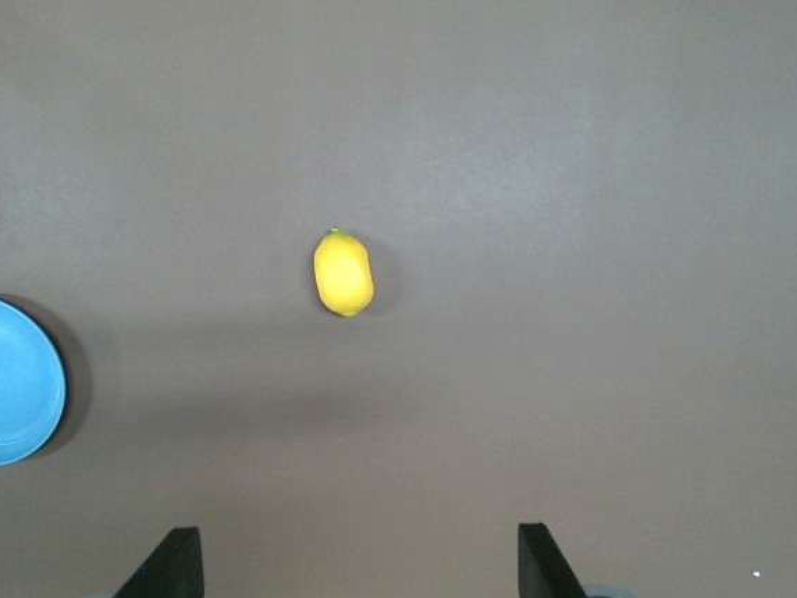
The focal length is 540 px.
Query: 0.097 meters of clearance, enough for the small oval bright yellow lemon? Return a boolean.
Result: True
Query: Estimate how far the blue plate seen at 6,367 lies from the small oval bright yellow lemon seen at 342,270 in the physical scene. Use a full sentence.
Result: Going straight from the small oval bright yellow lemon seen at 342,270 to the blue plate seen at 6,367 covers 0.410 meters.
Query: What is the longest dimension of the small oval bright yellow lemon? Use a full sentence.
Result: At its longest, the small oval bright yellow lemon measures roughly 0.092 meters.
